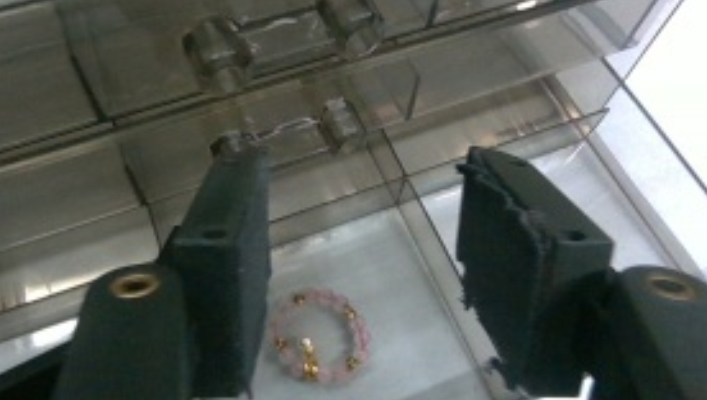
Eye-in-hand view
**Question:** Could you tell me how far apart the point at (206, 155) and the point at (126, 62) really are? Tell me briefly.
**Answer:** The distance from the point at (206, 155) to the point at (126, 62) is 3.0 cm.

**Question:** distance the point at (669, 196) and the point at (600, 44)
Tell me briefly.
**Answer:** From the point at (669, 196) to the point at (600, 44) it is 6.6 cm.

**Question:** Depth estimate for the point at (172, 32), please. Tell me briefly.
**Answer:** The point at (172, 32) has a depth from the camera of 9.4 cm.

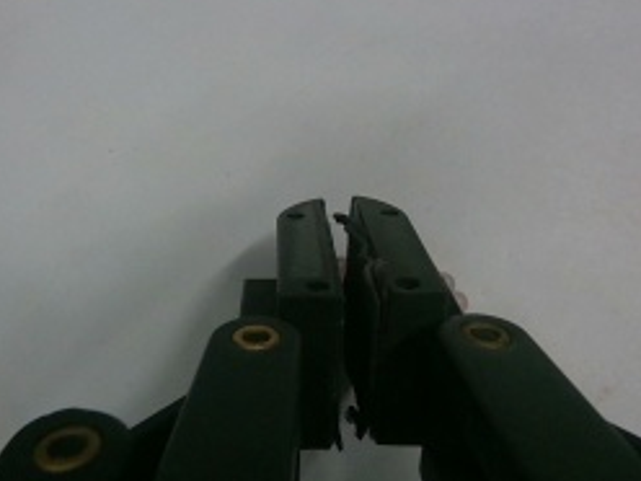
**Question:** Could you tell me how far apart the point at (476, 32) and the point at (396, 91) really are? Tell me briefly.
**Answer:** The distance from the point at (476, 32) to the point at (396, 91) is 2.9 cm.

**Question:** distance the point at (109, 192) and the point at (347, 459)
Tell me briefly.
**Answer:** From the point at (109, 192) to the point at (347, 459) it is 7.6 cm.

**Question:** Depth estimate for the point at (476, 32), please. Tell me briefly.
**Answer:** The point at (476, 32) has a depth from the camera of 14.6 cm.

